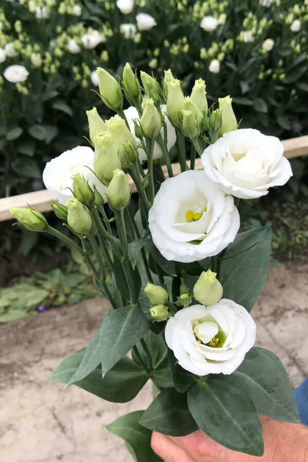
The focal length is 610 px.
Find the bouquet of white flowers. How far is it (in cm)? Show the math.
Pixel: (171, 264)
Edge pixels: (143, 73), (214, 440)
Size in the image = sqrt((214 - 143)**2 + (440 - 73)**2) = 374 px
True size ~ 28.6 cm
Distance from the camera = focal length * true size / size in the image = 610 * 28.6 / 374 = 46.6 cm
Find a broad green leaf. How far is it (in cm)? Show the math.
Pixel: (246, 266)
Edge pixels: (236, 302), (256, 228)
Size in the image = sqrt((256 - 236)**2 + (302 - 228)**2) = 77 px
True size ~ 6.9 cm
Distance from the camera = focal length * true size / size in the image = 610 * 6.9 / 77 = 54.7 cm
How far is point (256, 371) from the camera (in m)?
0.523
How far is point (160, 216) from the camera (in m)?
0.439
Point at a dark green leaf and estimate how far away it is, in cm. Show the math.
Pixel: (226, 415)
Edge pixels: (195, 383), (262, 453)
Size in the image = sqrt((262 - 195)**2 + (453 - 383)**2) = 97 px
True size ~ 7.7 cm
Distance from the camera = focal length * true size / size in the image = 610 * 7.7 / 97 = 48.4 cm
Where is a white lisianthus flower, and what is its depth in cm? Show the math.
Pixel: (192, 218)
Edge pixels: (178, 260), (204, 173)
Size in the image = sqrt((204 - 178)**2 + (260 - 173)**2) = 91 px
True size ~ 6.6 cm
Distance from the camera = focal length * true size / size in the image = 610 * 6.6 / 91 = 44.2 cm
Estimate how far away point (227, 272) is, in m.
0.553
